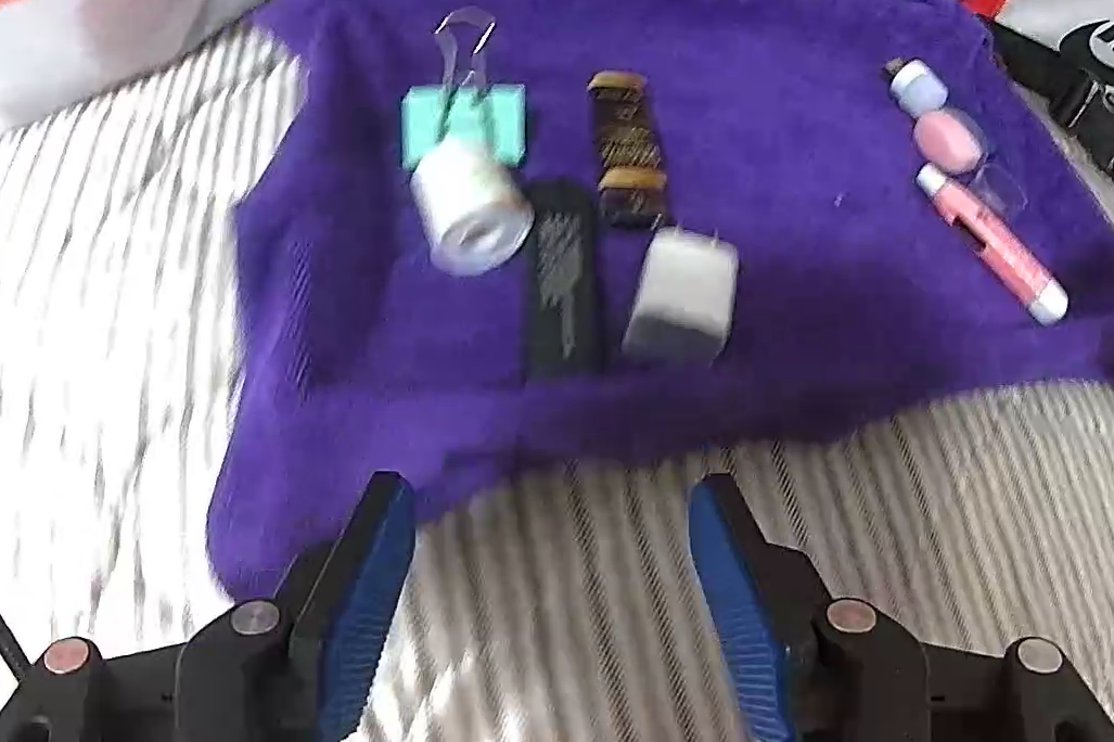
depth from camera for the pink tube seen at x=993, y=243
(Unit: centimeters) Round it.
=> 23 cm, roughly.
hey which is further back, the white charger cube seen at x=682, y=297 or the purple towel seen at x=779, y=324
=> The purple towel sits farther back.
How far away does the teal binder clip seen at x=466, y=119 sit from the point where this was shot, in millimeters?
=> It's roughly 224 mm from the lens.
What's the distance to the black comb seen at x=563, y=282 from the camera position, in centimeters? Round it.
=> It's about 19 cm away.
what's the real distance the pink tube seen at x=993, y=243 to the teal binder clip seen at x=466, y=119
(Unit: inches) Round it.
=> Around 9 in, point to point.
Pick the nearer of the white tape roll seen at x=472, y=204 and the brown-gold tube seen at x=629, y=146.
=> It looks like the white tape roll is nearer.
